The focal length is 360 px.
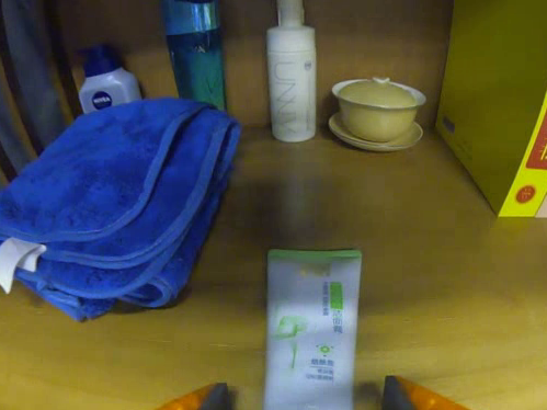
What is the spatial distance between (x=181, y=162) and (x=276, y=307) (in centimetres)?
12.9

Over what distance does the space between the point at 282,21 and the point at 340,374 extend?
36.5cm

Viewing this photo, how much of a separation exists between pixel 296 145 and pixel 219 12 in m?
0.20

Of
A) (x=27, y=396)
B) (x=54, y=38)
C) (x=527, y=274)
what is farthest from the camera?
(x=54, y=38)

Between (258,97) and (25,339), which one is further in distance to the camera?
(258,97)

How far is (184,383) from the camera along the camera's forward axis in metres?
0.18

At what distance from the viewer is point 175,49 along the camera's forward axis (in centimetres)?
34.2

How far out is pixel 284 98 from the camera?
378mm

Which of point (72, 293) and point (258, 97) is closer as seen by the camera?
point (72, 293)

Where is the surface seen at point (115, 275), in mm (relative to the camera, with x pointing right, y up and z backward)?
(-95, -45, -196)

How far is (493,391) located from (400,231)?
157 millimetres

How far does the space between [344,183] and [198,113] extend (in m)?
0.15

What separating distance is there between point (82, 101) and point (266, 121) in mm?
231

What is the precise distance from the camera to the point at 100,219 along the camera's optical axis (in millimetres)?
208

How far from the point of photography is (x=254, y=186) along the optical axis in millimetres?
332

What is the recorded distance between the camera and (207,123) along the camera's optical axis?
269mm

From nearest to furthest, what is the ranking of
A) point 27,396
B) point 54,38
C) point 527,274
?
point 27,396
point 527,274
point 54,38

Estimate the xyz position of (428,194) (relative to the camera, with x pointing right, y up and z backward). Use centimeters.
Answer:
(14.2, 1.4, -31.3)

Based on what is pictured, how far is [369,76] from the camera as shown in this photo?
1.309ft

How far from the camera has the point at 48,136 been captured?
35.9 cm

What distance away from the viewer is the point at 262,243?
26.9 cm

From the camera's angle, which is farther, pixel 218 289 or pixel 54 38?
pixel 54 38

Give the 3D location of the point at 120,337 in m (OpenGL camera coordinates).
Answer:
(-0.102, -0.094, -0.204)
